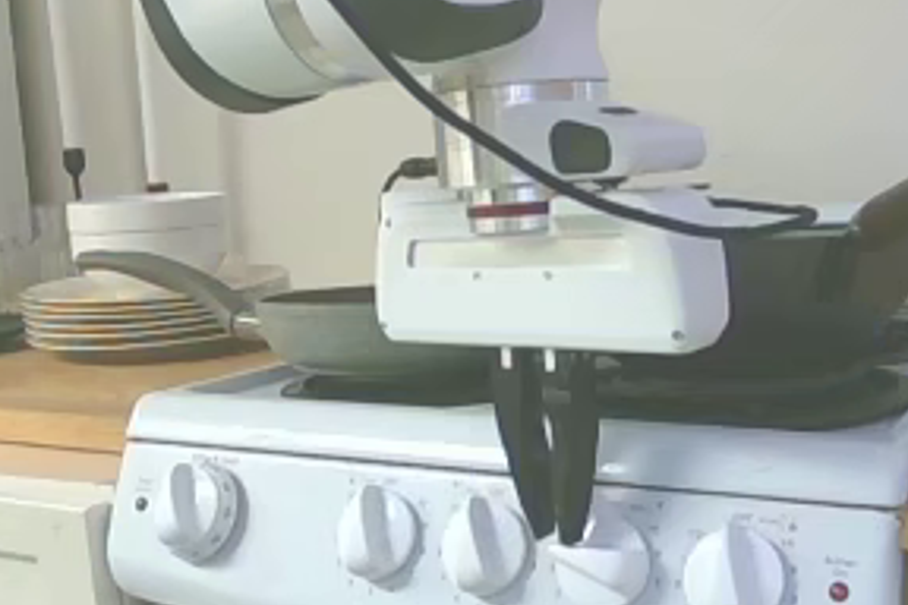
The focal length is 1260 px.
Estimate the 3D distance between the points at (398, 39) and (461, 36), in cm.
2.8
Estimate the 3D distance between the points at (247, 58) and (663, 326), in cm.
21.6
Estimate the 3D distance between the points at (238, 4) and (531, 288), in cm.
18.5
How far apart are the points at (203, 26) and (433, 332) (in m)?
0.191
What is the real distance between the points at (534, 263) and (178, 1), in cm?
20.0
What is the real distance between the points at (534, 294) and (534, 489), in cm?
10.0
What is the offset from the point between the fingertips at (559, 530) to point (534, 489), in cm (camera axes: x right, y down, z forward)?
-1.3, -2.2, -0.8
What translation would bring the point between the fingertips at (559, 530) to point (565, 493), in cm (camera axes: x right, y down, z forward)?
0.3, -2.1, -1.6
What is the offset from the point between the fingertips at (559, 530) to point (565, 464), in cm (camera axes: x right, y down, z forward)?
0.2, -3.6, -2.0
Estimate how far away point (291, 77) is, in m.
0.548
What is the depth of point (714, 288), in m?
0.555
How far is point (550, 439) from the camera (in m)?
0.612
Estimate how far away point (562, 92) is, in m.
0.571
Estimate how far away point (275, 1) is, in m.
0.515
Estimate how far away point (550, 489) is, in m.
0.616
